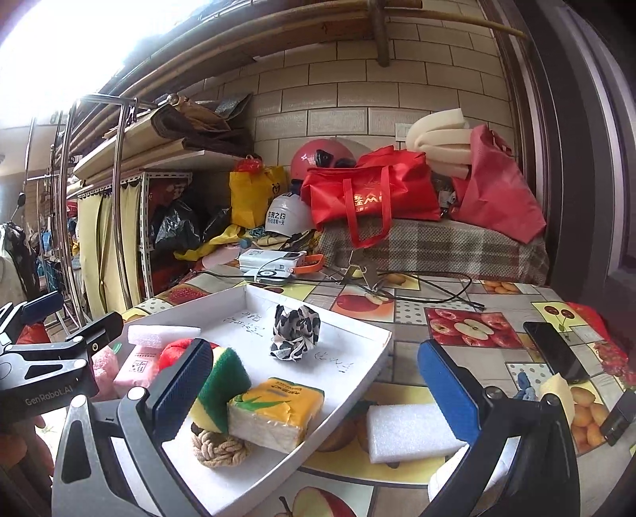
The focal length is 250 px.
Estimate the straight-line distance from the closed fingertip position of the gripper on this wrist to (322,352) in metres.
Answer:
0.163

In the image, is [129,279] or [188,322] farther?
[129,279]

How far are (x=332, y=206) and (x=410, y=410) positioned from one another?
1.931 ft

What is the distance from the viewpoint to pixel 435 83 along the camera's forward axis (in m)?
0.740

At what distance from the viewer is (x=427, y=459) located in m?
0.133

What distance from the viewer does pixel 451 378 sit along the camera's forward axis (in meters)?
0.075

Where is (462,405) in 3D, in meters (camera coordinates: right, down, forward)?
(0.051, 0.047, 0.064)

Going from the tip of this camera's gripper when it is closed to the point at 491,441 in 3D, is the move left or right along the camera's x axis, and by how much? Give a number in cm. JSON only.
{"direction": "right", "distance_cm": 4.8}

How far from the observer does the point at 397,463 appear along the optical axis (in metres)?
0.135

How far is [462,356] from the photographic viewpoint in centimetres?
25.7

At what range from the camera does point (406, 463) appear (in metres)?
0.134

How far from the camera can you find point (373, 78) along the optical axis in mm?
818

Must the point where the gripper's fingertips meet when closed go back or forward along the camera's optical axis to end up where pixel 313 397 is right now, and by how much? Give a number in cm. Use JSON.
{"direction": "forward", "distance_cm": 4.1}

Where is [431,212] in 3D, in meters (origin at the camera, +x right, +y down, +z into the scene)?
(0.339, -0.165, 0.643)

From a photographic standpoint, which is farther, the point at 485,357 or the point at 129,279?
the point at 129,279

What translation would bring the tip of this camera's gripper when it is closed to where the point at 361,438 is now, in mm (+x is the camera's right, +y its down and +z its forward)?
(37, 102, 36)

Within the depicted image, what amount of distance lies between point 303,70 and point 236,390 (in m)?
1.279

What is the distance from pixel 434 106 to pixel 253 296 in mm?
1030

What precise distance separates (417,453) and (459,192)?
0.772m

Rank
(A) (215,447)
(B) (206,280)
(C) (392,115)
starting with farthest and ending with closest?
(C) (392,115) > (B) (206,280) > (A) (215,447)

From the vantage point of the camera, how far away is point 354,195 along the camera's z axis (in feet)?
2.169

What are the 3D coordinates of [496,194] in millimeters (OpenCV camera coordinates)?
(498, -207, 514)

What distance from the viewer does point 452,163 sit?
2.106ft

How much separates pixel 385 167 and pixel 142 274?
1.042m

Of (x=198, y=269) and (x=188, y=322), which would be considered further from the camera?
(x=198, y=269)

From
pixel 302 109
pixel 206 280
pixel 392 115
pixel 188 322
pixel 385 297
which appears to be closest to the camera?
pixel 188 322

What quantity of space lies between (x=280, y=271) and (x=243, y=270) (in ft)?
0.303
